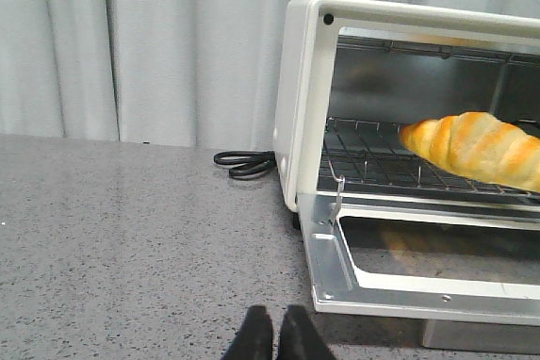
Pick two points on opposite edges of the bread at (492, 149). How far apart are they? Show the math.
True size ≈ 5.4 cm
Opposite edges: (484, 182), (500, 121)
Size in the image = √((500 − 484)² + (182 − 121)²) = 63 px
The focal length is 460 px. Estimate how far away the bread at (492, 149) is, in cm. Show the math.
Depth = focal length × true size / size in the image = 460 × 5.4 / 63 = 39.4 cm
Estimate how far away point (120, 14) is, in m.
0.582
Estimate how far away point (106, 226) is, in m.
0.412
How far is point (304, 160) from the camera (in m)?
0.402
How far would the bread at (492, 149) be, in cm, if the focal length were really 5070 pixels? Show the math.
Depth = focal length × true size / size in the image = 5070 × 5.4 / 63 = 434.6 cm
